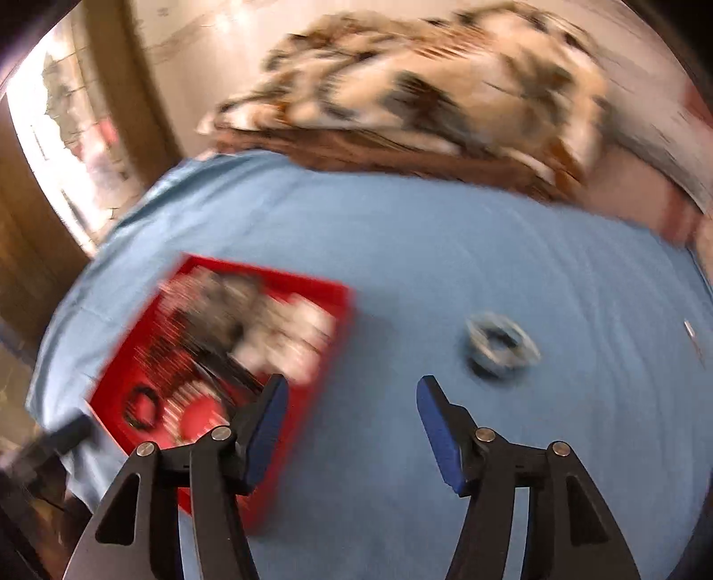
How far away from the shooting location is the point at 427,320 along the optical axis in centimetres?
25.0

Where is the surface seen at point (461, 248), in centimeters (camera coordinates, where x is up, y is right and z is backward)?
(7.0, 13.0, -30.1)

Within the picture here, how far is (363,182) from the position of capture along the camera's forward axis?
42.4cm

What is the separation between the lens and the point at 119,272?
0.372m

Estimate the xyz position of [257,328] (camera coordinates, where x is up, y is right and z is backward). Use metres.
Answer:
(-0.018, -0.079, -0.219)

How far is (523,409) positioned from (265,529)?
0.748 ft

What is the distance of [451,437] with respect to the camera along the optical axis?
7.3 cm

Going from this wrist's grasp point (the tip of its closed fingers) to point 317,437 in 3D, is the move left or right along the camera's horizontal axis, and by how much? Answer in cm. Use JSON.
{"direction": "left", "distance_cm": 2.8}

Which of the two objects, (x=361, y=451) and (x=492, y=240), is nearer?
(x=361, y=451)

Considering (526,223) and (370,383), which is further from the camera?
(526,223)

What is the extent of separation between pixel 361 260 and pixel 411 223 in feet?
0.307

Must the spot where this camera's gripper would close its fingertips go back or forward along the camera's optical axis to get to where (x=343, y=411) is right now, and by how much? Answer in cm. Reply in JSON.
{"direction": "forward", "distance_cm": 7.8}

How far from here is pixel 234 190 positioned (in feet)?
1.521

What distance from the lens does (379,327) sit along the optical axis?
9.92 inches

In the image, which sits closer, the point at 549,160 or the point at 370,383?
the point at 370,383

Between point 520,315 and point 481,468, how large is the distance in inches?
8.83

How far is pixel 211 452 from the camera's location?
0.207ft

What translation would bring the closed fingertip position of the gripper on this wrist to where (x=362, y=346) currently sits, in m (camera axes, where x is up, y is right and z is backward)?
(0.001, 0.009, -0.113)

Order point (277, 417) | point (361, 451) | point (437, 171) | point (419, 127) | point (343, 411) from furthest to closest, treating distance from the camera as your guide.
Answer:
point (437, 171)
point (419, 127)
point (343, 411)
point (361, 451)
point (277, 417)

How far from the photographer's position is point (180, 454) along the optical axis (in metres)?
0.064

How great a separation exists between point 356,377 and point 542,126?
452 mm

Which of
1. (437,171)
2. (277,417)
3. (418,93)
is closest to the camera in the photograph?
(277,417)

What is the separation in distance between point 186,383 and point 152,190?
2.130 feet

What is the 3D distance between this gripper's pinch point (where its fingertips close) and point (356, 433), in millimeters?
90

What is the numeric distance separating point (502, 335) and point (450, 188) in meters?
0.271

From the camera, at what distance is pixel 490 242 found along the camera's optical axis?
0.303 metres

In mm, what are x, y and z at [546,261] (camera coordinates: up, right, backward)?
(57, 241, -272)
